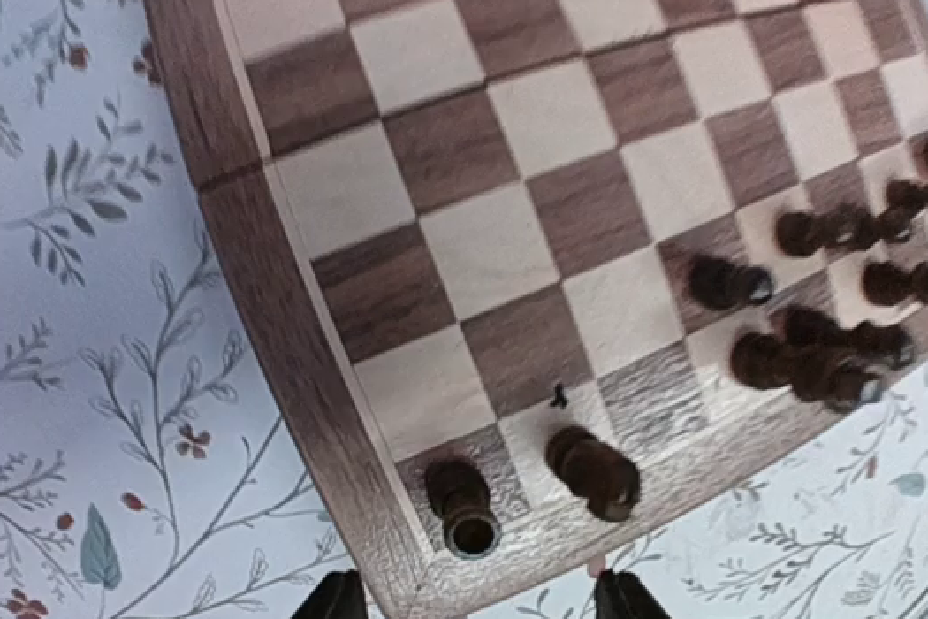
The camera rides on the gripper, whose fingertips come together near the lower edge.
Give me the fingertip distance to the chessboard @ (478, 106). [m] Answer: Around 0.12 m
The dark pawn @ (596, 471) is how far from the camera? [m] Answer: Around 0.14 m
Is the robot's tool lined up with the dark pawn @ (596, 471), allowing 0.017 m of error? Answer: No
